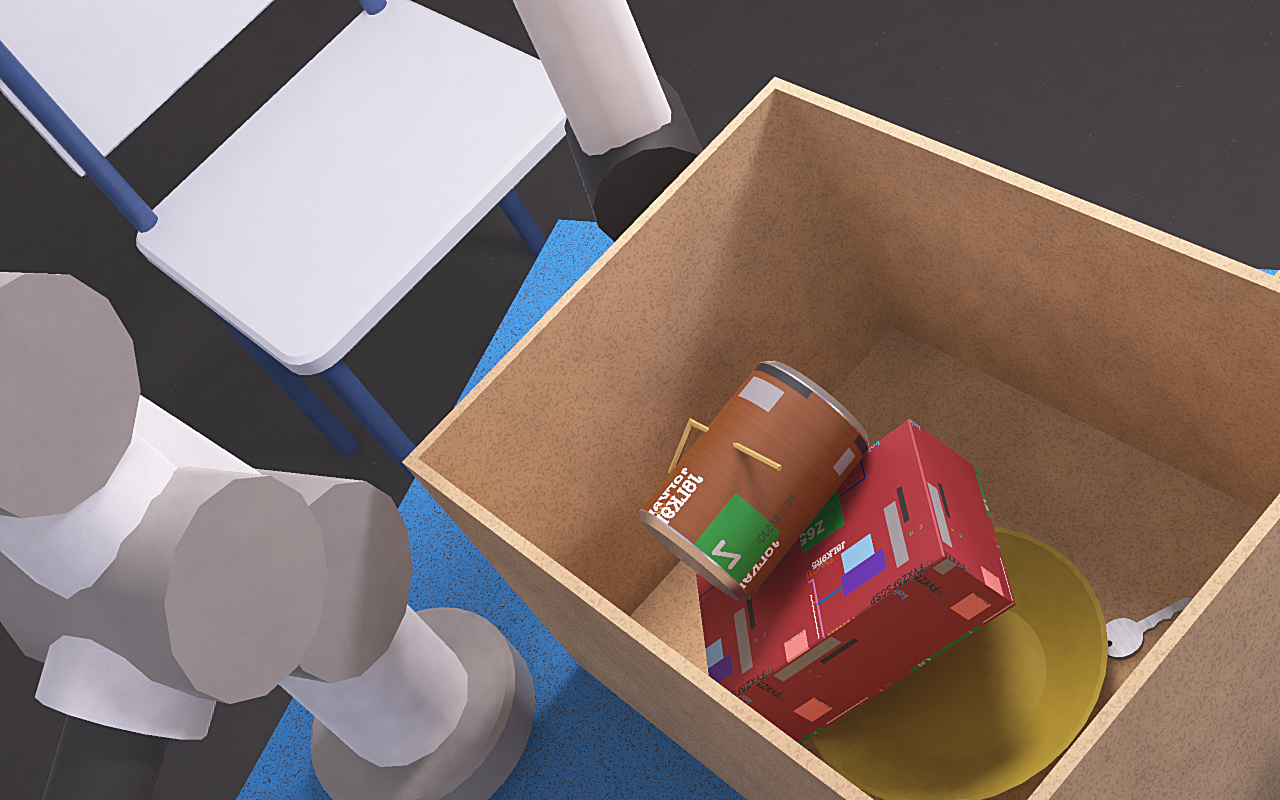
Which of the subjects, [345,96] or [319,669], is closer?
[319,669]

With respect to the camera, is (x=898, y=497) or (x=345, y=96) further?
(x=345, y=96)

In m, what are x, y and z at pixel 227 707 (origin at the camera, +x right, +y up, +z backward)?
(-0.510, -0.380, -2.292)

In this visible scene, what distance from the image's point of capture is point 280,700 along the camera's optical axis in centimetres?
226.3

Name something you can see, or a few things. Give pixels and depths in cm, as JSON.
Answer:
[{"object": "hex key", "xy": [735, 445], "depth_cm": 95.1}]

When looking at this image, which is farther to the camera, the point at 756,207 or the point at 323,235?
the point at 323,235

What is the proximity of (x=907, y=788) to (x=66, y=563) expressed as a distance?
43.8cm

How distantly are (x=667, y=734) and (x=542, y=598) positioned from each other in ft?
0.438

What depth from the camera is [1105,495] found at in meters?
1.045

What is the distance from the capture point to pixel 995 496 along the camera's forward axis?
1075 millimetres

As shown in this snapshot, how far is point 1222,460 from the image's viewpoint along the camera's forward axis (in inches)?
38.76

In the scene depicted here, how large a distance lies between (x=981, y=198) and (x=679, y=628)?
326mm

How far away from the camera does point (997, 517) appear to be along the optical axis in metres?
1.066

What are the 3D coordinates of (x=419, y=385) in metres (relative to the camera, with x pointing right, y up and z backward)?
(-0.298, 0.020, -2.503)

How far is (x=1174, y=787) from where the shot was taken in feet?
2.570

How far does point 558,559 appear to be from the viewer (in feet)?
3.514

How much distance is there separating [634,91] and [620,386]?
16.9cm

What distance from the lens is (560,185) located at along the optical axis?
263.5 cm
